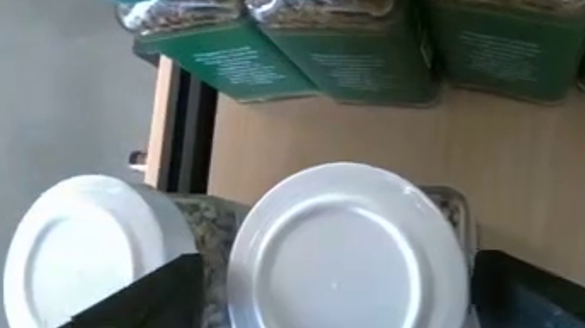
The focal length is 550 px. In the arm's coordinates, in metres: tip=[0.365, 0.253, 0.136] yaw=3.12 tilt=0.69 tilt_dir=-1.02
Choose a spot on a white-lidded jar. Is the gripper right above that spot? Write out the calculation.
White-lidded jar: at (344, 286)
Going straight down, the gripper lands at: (343, 276)
Gap right in the picture ≈ 0.005 m
Gap up in the picture ≈ -0.002 m
Picture right, in the arm's axes = (cos(yaw), sin(yaw)) = (cos(3.12), sin(3.12)) = (-1.000, 0.022)
Picture up, in the arm's axes = (-sin(yaw), cos(yaw)) = (-0.022, -1.000)
Move = gap right · picture right + gap up · picture up = 0.005 · (-1.000, 0.022) + (-0.002) · (-0.022, -1.000) = (-0.005, 0.002) m
Target = tip + move = (0.365, 0.253) + (-0.005, 0.002) = (0.360, 0.255) m
Distance to move = √((-0.005)² + 0.002²) = 0.005 m
Lined up (within 0.02 m)? 0.005 < 0.02, so yes
